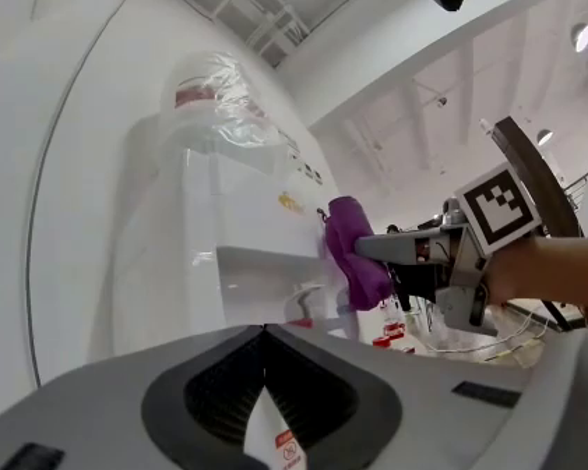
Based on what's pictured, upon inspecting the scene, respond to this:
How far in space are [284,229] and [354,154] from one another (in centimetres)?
454.6

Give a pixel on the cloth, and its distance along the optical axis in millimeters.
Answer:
(348, 251), 265 millimeters

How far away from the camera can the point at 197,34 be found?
2.963 feet

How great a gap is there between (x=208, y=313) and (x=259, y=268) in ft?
0.317

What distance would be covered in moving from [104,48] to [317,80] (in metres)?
2.000

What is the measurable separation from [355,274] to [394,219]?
7019 millimetres

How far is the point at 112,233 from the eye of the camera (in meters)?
0.304

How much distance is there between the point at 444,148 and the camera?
4.605m

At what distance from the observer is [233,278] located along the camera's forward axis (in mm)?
194

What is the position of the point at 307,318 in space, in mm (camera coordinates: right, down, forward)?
(13, 72, 177)

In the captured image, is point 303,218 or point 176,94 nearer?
point 303,218

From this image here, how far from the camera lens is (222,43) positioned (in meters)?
1.171

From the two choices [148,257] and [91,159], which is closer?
[148,257]

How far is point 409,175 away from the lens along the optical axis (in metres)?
5.613

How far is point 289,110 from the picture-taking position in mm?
1662

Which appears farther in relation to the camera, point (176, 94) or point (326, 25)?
point (326, 25)

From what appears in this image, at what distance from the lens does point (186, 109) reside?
311mm

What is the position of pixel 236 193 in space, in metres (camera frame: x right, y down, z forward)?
(-0.054, -0.040, 0.192)
